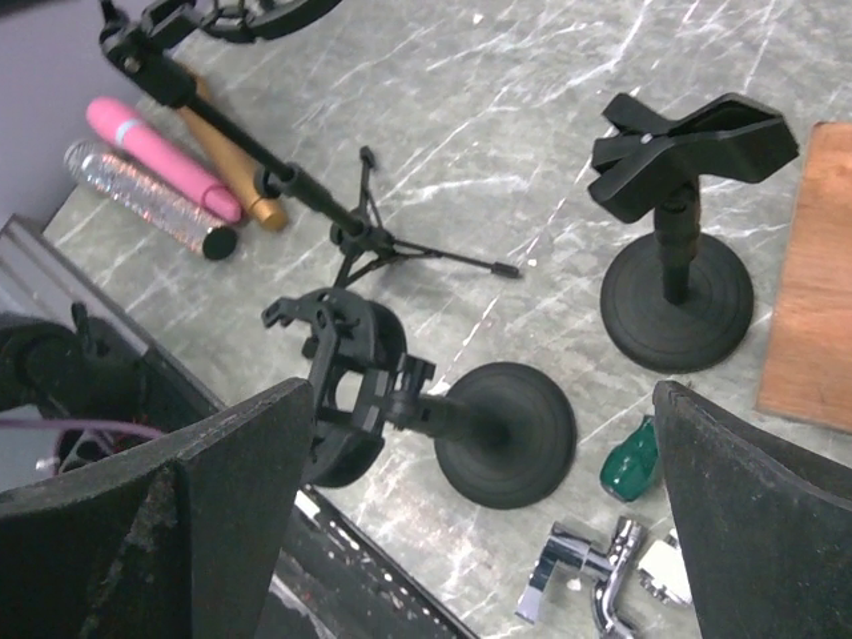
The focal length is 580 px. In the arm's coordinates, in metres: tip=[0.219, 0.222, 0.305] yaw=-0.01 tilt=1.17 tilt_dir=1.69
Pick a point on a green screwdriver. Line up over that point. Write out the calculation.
Green screwdriver: at (630, 471)
Where the gripper would land: (610, 452)
Offset right in the image ~ 0.015 m
Offset up in the image ~ -0.015 m
Image right, in the arm's axes = (cos(yaw), sin(yaw)) = (cos(-0.01), sin(-0.01)) = (1.000, -0.010)
Image up, in the arm's axes = (-sin(yaw), cos(yaw)) = (0.010, 1.000)
Move = offset right * image right + offset up * image up = 0.015 * (1.000, -0.010) + (-0.015) * (0.010, 1.000) = (0.015, -0.015) m
New position = tip + move = (0.219, 0.222) + (0.015, -0.015) = (0.234, 0.207) m
Length of the move = sqrt(0.015**2 + (-0.015)**2) = 0.021 m
Lined up before the move (within 0.02 m)? 0.021 >= 0.02, so no
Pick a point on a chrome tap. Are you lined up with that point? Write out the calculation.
Chrome tap: at (567, 549)
Where the gripper would land: (610, 452)
Offset right in the image ~ -0.029 m
Offset up in the image ~ -0.065 m
Image right, in the arm's axes = (cos(yaw), sin(yaw)) = (cos(-0.01), sin(-0.01)) = (1.000, -0.010)
Image up, in the arm's axes = (-sin(yaw), cos(yaw)) = (0.010, 1.000)
Move = offset right * image right + offset up * image up = -0.029 * (1.000, -0.010) + (-0.065) * (0.010, 1.000) = (-0.030, -0.065) m
New position = tip + move = (0.219, 0.222) + (-0.030, -0.065) = (0.189, 0.157) m
Length of the move = sqrt((-0.030)**2 + (-0.065)**2) = 0.072 m
Lined up (within 0.02 m)? 0.072 >= 0.02, so no
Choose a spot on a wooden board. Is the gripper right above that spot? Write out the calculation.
Wooden board: at (850, 358)
Where the gripper would land: (610, 452)
Offset right in the image ~ 0.161 m
Offset up in the image ~ 0.057 m
Image right, in the arm's axes = (cos(yaw), sin(yaw)) = (cos(-0.01), sin(-0.01)) = (1.000, -0.010)
Image up, in the arm's axes = (-sin(yaw), cos(yaw)) = (0.010, 1.000)
Move = offset right * image right + offset up * image up = 0.161 * (1.000, -0.010) + 0.057 * (0.010, 1.000) = (0.162, 0.055) m
New position = tip + move = (0.219, 0.222) + (0.162, 0.055) = (0.381, 0.277) m
Length of the move = sqrt(0.162**2 + 0.055**2) = 0.171 m
Lined up (within 0.02 m)? 0.171 >= 0.02, so no
